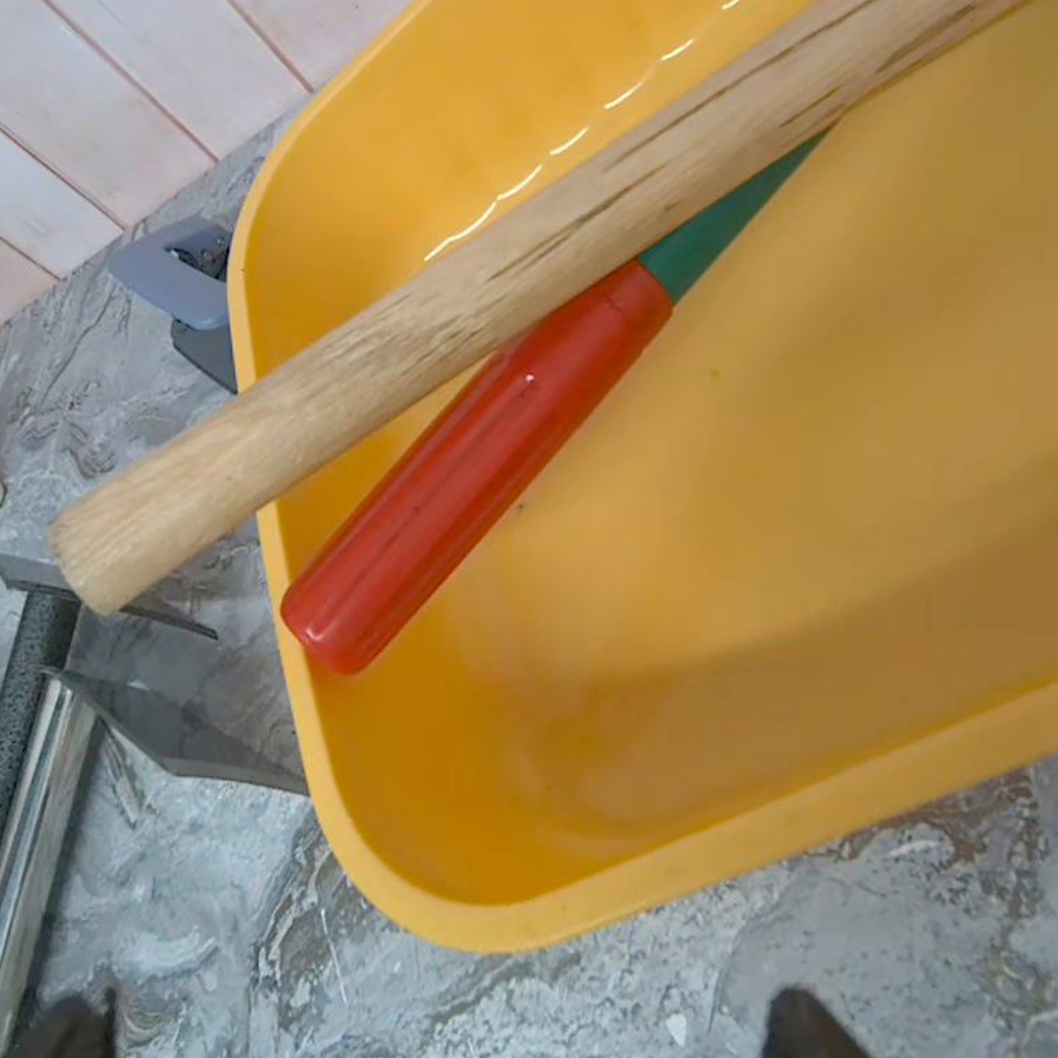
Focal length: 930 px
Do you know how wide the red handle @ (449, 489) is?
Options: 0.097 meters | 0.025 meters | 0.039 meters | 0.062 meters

0.025 meters

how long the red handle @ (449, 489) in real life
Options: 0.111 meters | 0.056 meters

0.111 meters

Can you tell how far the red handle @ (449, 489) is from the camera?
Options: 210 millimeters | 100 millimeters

210 millimeters

